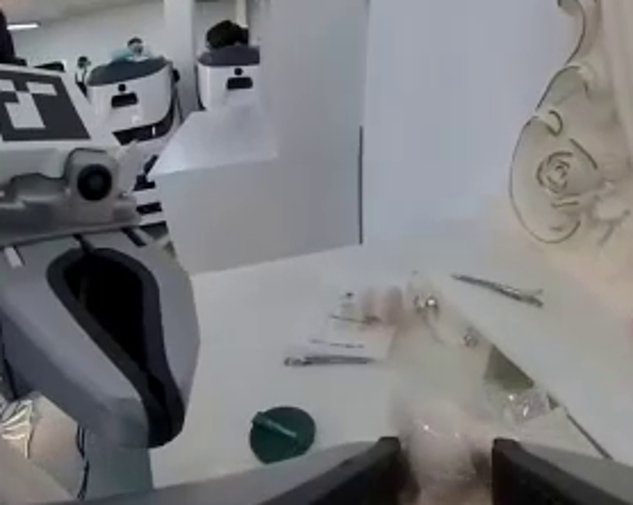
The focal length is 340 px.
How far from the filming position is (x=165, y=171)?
1015mm

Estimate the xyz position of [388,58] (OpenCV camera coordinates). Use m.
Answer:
(0.143, -0.464, 0.753)

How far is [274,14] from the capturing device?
829 mm

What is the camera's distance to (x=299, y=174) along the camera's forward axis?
105.9 cm

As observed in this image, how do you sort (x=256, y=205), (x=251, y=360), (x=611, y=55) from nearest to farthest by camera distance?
(x=611, y=55)
(x=251, y=360)
(x=256, y=205)

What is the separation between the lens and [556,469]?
2.50 inches

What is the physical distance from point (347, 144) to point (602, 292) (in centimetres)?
89.1

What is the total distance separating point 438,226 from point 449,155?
21.9 centimetres

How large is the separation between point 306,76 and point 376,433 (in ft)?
3.00

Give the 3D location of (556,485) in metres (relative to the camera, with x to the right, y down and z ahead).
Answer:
(0.052, 0.057, 0.056)

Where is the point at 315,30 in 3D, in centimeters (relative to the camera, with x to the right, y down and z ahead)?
(-3.6, -58.4, 85.8)

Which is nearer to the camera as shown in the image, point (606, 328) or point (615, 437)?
point (615, 437)

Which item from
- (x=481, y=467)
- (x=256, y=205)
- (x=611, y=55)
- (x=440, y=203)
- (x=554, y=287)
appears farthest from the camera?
(x=256, y=205)

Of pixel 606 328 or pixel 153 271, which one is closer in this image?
pixel 153 271

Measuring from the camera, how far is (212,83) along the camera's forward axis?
236.7 cm

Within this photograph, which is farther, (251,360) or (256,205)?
(256,205)

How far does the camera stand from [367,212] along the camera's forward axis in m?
1.11

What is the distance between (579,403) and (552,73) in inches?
12.88

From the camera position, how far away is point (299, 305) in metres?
0.43

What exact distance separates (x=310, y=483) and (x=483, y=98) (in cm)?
49.1

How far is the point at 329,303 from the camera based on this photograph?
1.406 ft

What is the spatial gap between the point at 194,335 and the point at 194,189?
958 mm

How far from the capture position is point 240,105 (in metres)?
1.98
